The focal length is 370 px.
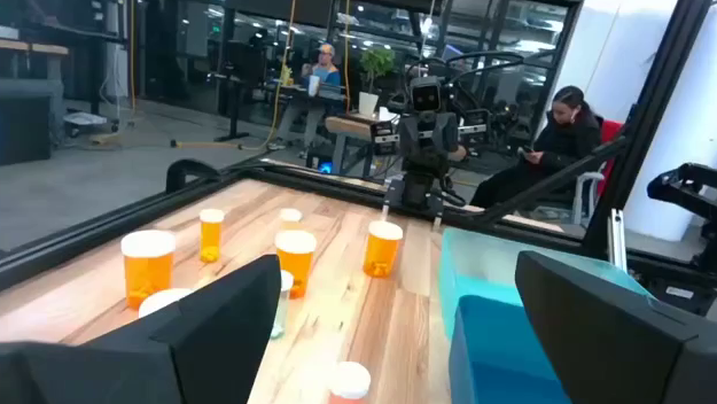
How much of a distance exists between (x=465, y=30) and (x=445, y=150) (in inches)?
145.01

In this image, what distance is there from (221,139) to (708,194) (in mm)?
4315

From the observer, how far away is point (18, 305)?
331mm

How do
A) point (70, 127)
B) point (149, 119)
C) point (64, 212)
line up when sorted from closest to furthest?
point (64, 212)
point (70, 127)
point (149, 119)

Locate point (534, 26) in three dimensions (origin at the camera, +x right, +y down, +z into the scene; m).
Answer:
(1.683, -1.676, 3.523)

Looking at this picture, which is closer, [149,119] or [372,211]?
[372,211]

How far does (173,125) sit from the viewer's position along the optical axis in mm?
4455

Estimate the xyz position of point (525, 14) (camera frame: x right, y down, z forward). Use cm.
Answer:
(160.6, -179.7, 352.3)

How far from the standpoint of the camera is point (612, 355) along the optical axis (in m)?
0.070

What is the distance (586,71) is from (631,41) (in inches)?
14.95

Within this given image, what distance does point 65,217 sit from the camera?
2.186m

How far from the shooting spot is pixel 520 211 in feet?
2.443

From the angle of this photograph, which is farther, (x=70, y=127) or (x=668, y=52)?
(x=70, y=127)

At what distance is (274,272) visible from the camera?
10.1 cm

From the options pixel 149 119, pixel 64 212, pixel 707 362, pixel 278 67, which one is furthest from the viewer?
pixel 149 119

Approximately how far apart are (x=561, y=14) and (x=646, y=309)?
4.219 meters

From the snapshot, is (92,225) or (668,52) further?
(668,52)

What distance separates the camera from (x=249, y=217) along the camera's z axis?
23.81 inches

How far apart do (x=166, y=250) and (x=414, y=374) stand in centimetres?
25.7

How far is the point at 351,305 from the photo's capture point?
1.369ft

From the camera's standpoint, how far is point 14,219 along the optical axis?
2.052 metres

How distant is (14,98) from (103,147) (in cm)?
92.8

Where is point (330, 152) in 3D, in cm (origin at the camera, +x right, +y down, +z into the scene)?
(-21.4, -39.1, 292.5)
